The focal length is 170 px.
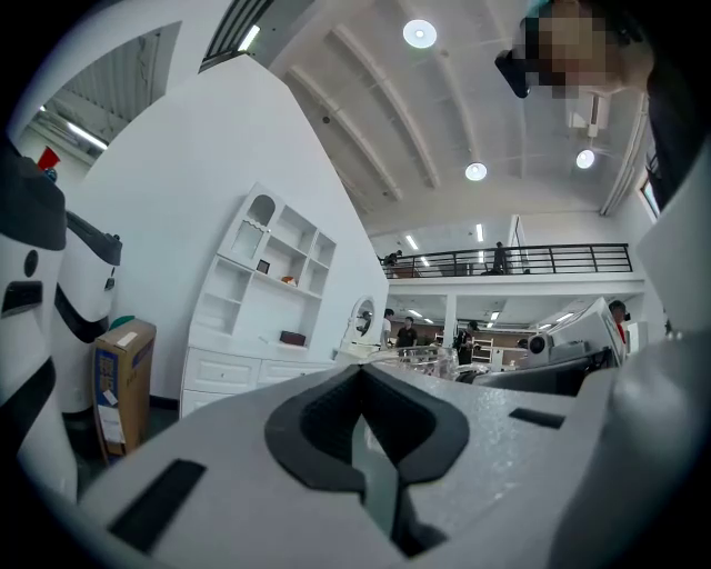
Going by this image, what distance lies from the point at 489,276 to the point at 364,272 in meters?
3.200

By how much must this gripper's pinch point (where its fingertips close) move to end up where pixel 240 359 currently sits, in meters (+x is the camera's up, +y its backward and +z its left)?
(-0.353, -0.634, 0.622)

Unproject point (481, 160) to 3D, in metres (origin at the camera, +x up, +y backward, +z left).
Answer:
(3.527, -3.513, -3.598)

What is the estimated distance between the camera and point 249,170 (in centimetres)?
125.3

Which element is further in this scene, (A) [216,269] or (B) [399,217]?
(B) [399,217]

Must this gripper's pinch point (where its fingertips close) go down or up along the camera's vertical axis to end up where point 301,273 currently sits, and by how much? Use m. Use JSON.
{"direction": "up", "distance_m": 0.135}

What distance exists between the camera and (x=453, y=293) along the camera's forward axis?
3.913 meters

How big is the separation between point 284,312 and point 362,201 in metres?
5.663

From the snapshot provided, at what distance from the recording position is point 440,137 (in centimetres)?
350.9

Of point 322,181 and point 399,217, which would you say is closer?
point 322,181

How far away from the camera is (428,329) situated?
5734mm

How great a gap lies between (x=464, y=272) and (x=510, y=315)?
246.4 centimetres

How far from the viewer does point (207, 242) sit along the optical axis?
103.7 cm

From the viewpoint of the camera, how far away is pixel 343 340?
217.8cm

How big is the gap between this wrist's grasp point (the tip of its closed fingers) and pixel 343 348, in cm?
221.4

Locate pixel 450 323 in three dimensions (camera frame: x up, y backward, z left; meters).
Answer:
(-0.995, -3.709, -2.285)

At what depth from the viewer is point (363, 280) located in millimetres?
2563

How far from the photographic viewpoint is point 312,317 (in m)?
1.623

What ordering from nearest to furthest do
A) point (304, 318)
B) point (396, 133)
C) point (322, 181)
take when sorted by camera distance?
point (304, 318), point (322, 181), point (396, 133)

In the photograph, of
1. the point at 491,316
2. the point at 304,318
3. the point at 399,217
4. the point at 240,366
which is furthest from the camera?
the point at 399,217

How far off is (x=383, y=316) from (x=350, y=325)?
948 mm

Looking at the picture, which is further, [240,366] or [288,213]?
[288,213]

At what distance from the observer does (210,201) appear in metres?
1.029

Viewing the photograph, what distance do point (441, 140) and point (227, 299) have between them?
590.6 centimetres

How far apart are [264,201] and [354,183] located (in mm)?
5378

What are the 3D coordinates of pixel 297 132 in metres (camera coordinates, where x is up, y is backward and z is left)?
(1.880, -1.617, 0.738)

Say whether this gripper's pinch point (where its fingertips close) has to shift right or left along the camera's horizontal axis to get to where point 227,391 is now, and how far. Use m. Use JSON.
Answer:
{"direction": "left", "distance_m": 0.692}
